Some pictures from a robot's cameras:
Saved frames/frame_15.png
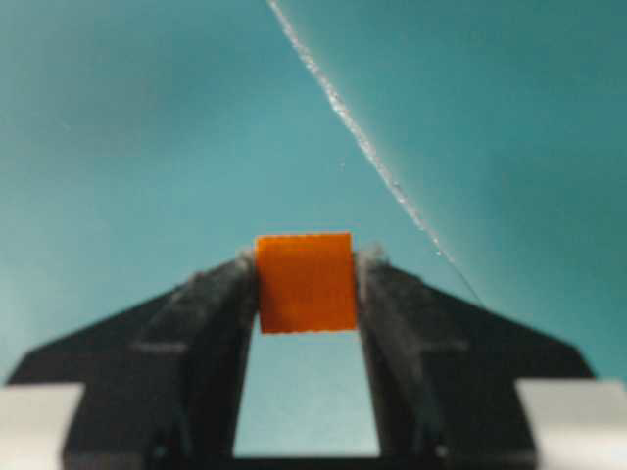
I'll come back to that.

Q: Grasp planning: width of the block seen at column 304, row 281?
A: Approx. 2.3 cm.
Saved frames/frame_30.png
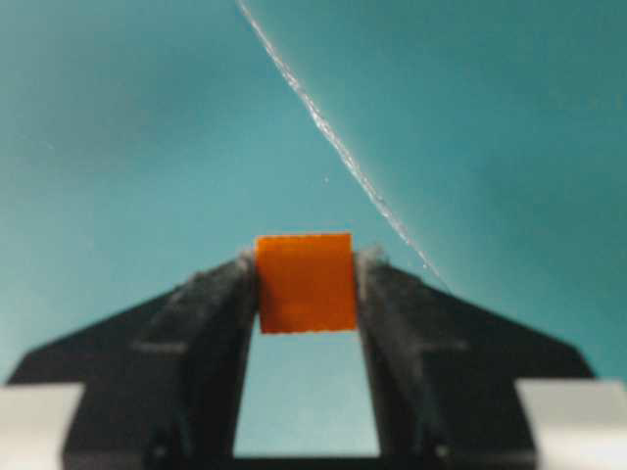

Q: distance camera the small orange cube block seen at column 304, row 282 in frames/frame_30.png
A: Approx. 15.3 cm.
